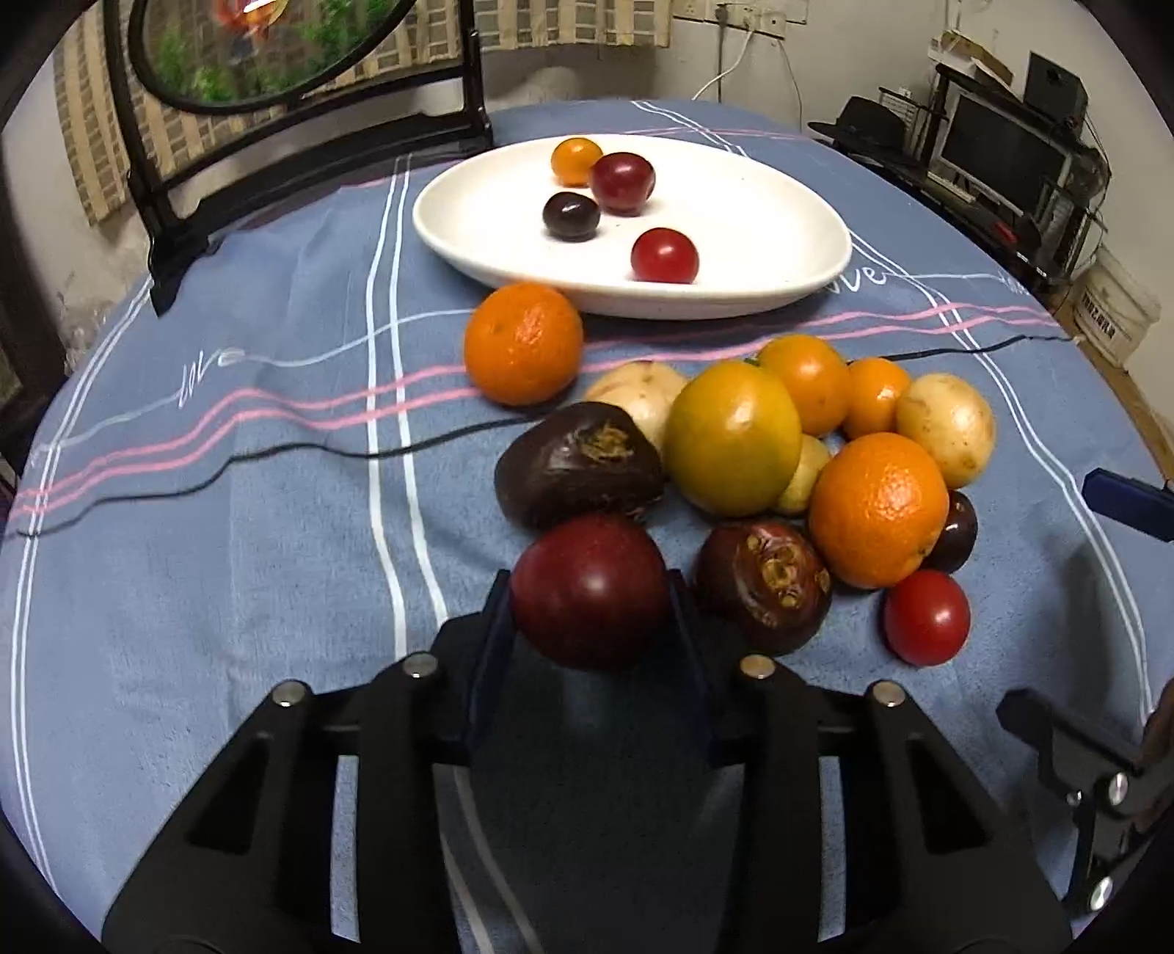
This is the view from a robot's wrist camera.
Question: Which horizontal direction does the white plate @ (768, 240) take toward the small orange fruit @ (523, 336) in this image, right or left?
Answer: left

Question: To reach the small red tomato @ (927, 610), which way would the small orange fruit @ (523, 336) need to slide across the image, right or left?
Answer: right

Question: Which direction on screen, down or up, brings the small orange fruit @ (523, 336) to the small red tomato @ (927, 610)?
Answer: down

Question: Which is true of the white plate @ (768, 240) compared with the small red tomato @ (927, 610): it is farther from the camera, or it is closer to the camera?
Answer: farther

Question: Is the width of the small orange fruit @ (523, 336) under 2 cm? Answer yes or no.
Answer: no

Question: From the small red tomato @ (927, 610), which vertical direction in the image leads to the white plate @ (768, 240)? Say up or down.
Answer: up

